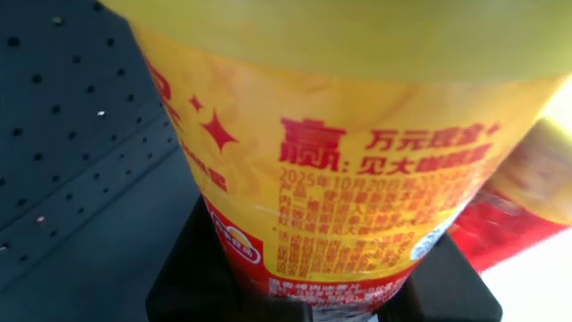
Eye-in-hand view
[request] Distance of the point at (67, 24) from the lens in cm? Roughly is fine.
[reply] 19 centimetres.
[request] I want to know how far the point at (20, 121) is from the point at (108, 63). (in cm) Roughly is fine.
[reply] 6 centimetres.
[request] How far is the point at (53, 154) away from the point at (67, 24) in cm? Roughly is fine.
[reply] 9 centimetres.
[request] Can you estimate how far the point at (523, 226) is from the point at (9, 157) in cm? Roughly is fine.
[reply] 28 centimetres.
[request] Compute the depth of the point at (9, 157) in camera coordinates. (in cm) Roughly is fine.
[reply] 20 centimetres.
